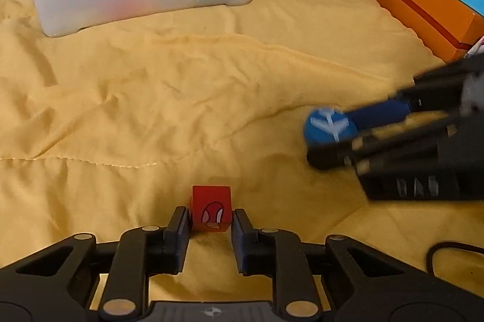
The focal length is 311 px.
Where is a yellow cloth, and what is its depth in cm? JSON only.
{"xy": [127, 101], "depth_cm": 21.6}
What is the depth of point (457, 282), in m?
0.14
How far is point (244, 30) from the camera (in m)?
0.29
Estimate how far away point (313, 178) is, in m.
0.19
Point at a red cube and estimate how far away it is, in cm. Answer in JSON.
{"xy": [211, 209], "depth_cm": 14.8}
